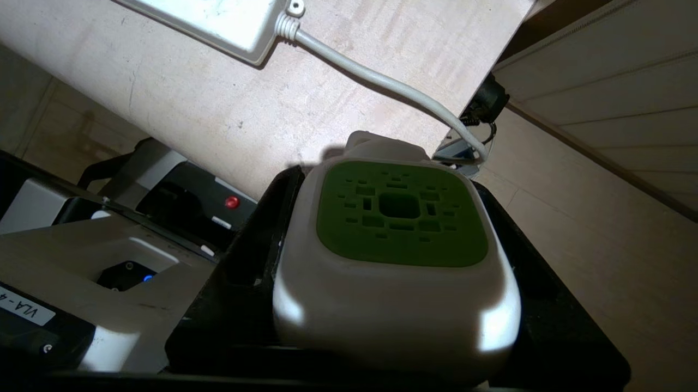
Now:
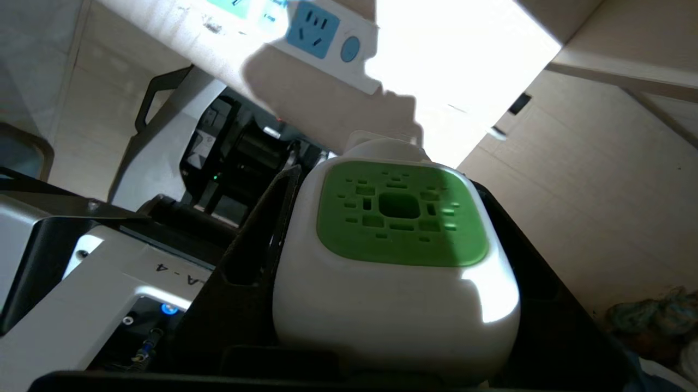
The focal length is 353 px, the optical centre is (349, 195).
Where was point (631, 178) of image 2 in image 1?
[645, 267]
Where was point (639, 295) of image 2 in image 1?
out of view
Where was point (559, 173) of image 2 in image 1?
[562, 265]
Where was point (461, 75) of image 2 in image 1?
[395, 41]
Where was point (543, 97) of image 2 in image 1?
[526, 181]
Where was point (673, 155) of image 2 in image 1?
[683, 237]
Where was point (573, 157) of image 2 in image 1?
[574, 245]
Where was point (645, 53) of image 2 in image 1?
out of view
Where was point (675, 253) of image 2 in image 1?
out of view
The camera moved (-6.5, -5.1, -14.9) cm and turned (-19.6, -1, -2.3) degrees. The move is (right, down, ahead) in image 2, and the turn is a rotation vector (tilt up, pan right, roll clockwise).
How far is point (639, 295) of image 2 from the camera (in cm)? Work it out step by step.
In image 1: out of view, so can't triangulate
Depth by eye ≈ 145.5 cm
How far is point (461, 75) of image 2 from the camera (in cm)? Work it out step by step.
In image 1: (395, 41)
Lens distortion: small
Corrected for the turn = (395, 41) rotated by (19.6, 1, 2.3) degrees = (425, -134)
Parallax in y = -134 − 75 = -209 px
Pixels from centre = -134 − 195 = -329 px
Depth = (focal length × move down − pixels from centre × move ahead) ÷ parallax = (353 × (-5.1) − (-329) × (-14.9)) ÷ (-209) = (-1800.3 − 4902.1) ÷ (-209) = -6702.4 ÷ (-209) = 32.1 cm
